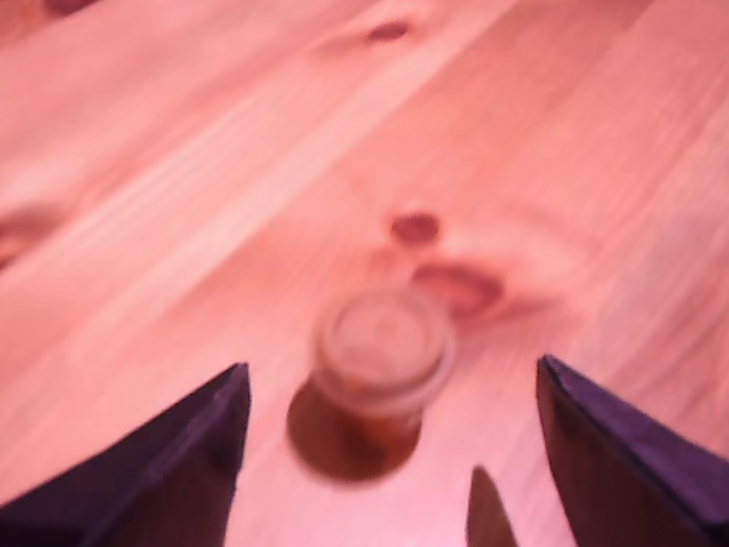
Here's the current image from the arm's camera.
narrower than 0.7 inches, the small brown tapered coffee capsule? No
What's the distance to the small brown tapered coffee capsule from the camera position? Measure in inches. Leave out the unit. 5.7
